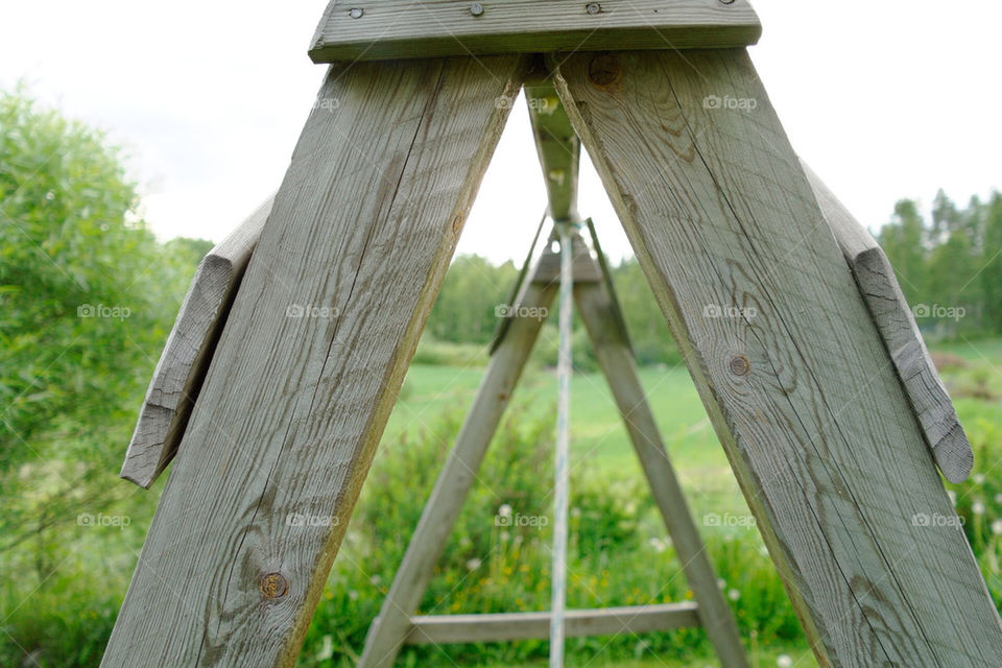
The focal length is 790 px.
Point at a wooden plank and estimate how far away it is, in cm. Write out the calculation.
Position in the image: (898, 336)
Edges: (804, 164), (967, 477)
Apparent span = sqrt((967 - 804)^2 + (477 - 164)^2) = 353 px
True span: about 23.0 cm
Depth = focal length * true span / apparent span = 790 * 23.0 / 353 = 51.5 cm
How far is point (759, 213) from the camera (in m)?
0.53
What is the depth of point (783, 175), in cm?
53.3
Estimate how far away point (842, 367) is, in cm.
52.0
